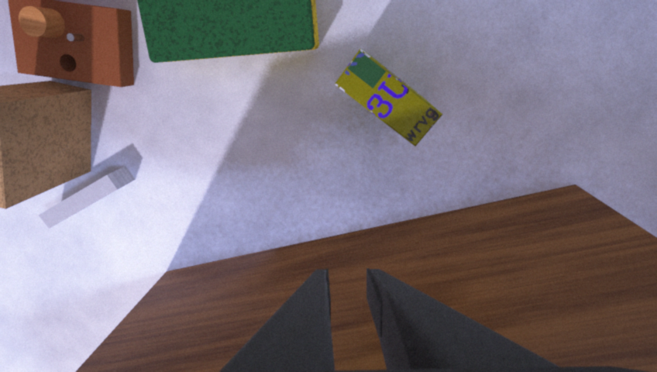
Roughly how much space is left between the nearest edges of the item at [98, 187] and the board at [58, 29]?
0.061m
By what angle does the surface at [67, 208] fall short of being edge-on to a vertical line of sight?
90 deg
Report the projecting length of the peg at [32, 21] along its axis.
0.016m
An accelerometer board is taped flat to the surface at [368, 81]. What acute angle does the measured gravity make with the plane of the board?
90 deg
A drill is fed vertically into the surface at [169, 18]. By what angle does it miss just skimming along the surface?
90 deg
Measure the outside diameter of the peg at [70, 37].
0.005m
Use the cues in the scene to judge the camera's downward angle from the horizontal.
70 deg
